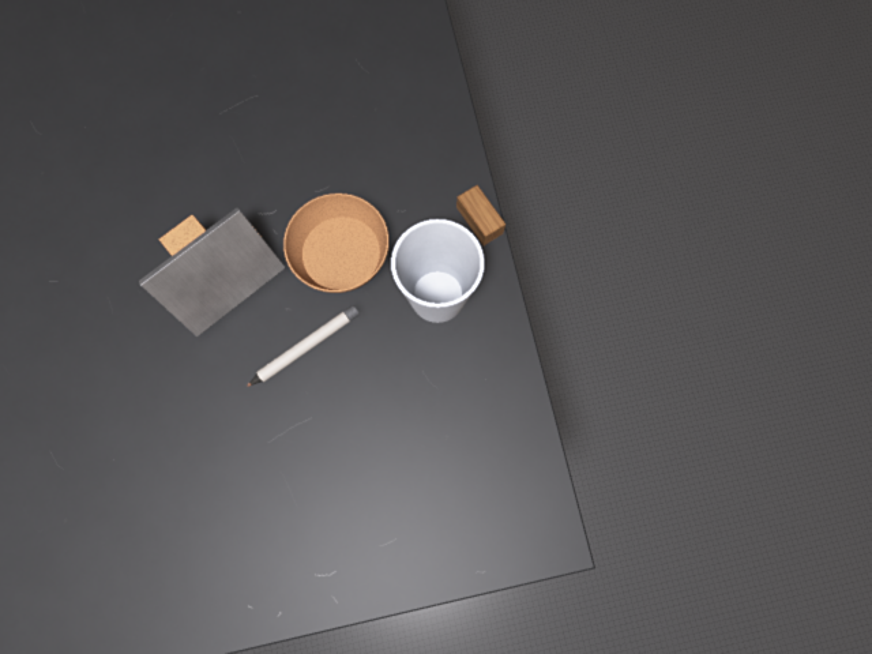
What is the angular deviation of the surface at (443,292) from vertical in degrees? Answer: 90 degrees.
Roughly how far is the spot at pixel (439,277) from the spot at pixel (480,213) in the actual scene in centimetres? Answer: 8 centimetres.
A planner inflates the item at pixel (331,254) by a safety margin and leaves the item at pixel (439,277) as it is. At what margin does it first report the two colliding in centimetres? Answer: 3 centimetres.
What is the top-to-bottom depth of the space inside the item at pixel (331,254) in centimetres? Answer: 3 centimetres.
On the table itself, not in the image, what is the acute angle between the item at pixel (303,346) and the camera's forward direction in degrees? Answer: 54 degrees.
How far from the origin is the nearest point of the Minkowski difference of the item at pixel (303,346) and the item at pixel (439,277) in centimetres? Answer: 5 centimetres.
